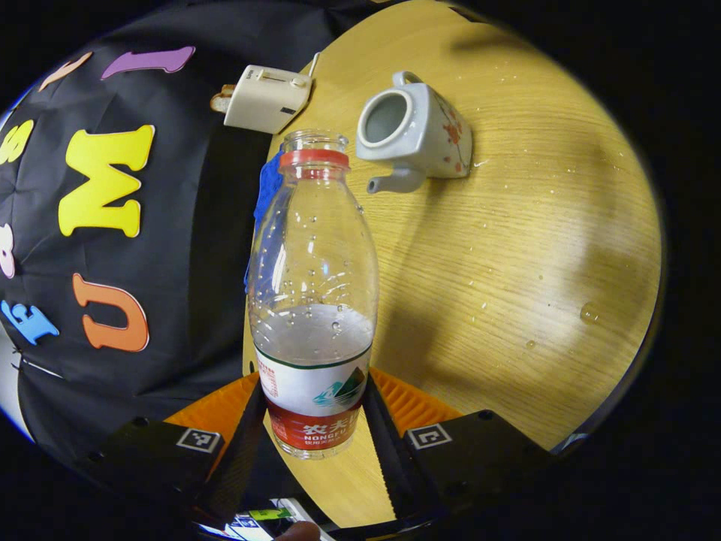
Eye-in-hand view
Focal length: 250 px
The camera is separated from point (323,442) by 10.3 cm.
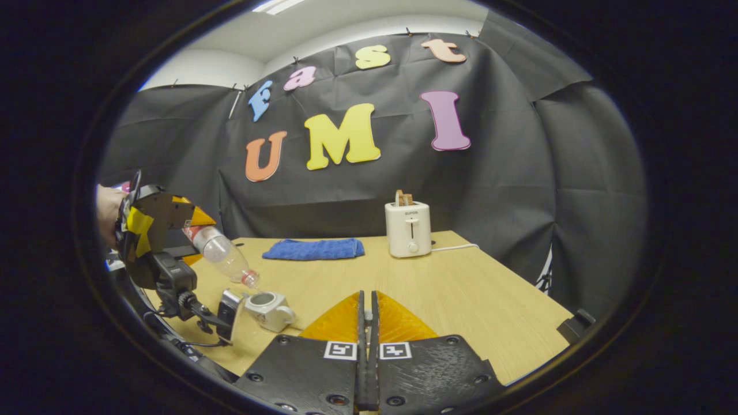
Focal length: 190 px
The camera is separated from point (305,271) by 45.2 cm.
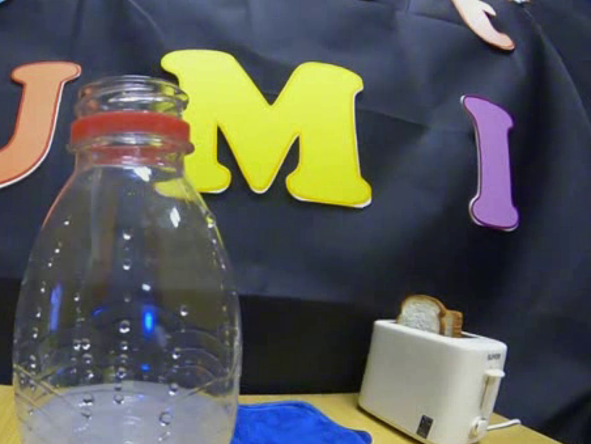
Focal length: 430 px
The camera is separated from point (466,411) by 45.4 cm.
